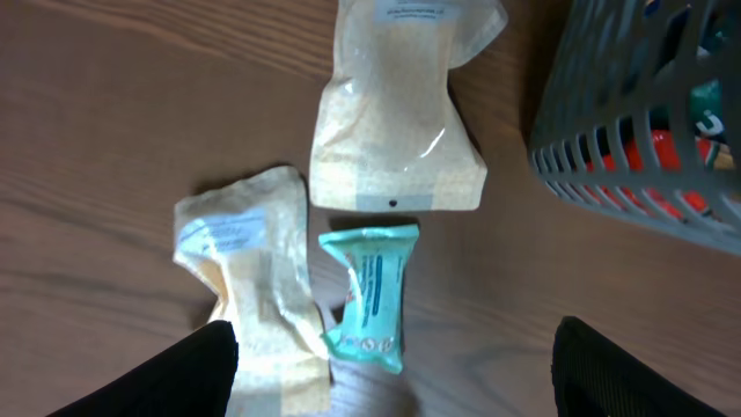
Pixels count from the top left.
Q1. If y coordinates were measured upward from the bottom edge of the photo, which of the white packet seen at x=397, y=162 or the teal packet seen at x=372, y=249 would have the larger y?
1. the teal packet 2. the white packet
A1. 2

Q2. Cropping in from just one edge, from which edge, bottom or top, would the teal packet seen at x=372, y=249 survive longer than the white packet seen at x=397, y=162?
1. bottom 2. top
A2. 2

